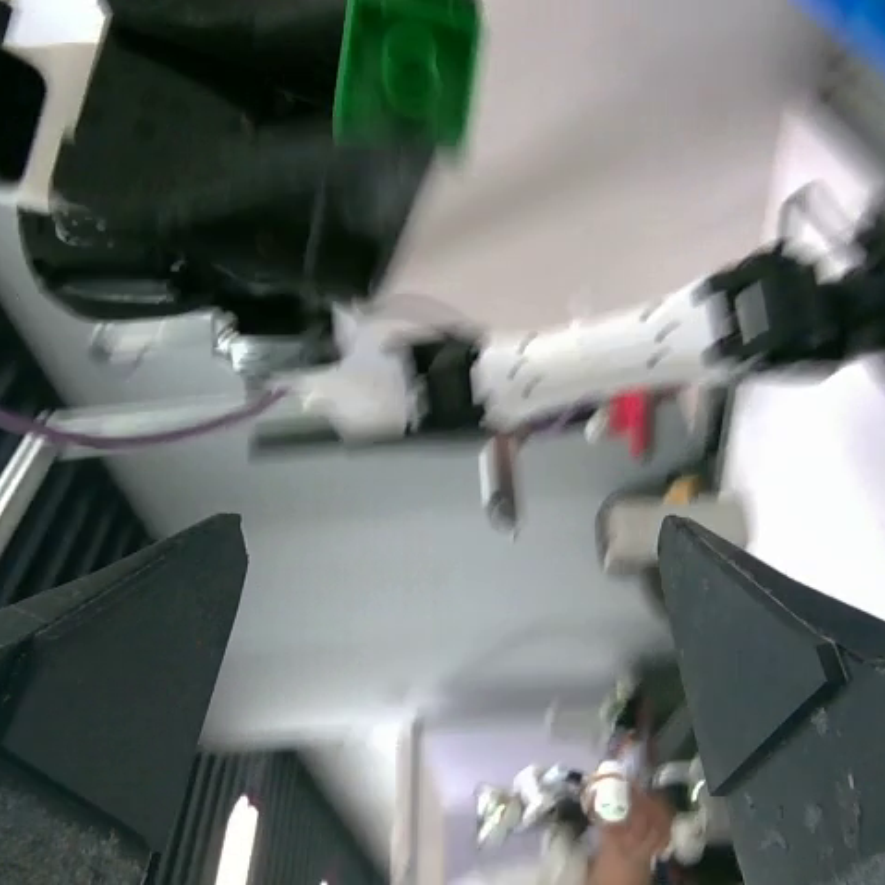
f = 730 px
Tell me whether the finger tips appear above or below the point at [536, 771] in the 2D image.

Above

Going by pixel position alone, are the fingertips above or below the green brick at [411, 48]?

Below

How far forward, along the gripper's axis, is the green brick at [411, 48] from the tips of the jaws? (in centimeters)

7.9cm

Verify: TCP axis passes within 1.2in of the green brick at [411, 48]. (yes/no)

No

